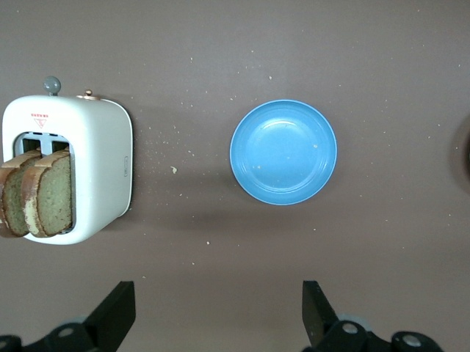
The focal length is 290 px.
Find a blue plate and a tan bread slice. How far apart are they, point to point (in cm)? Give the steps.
Blue plate: pixel (283, 147), depth ~ 54.4 cm
Tan bread slice: pixel (46, 186), depth ~ 35.6 cm
Difference across the image ~ 33.5 cm
Depth difference = 54.4 - 35.6 = 18.8 cm
Distance = sqrt(difference across the image**2 + depth difference**2) = sqrt(33.5**2 + 18.8**2) = 38.4 cm
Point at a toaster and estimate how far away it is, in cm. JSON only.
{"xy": [89, 124], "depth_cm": 39.8}
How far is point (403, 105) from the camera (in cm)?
52.8
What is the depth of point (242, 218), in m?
0.583
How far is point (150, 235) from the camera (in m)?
0.595
